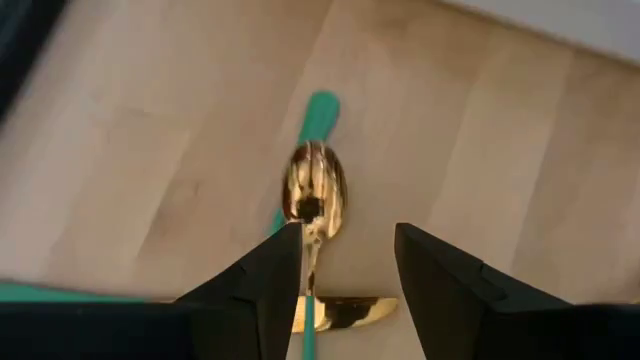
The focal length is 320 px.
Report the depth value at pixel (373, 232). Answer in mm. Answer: 167mm.
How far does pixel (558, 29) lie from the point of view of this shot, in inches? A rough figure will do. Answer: 7in.
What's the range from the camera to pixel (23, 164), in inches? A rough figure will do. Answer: 7in.
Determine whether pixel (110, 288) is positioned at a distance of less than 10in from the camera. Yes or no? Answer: Yes.
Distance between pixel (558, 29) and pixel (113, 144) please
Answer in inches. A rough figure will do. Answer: 10in.
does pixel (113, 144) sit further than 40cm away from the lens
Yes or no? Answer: No.
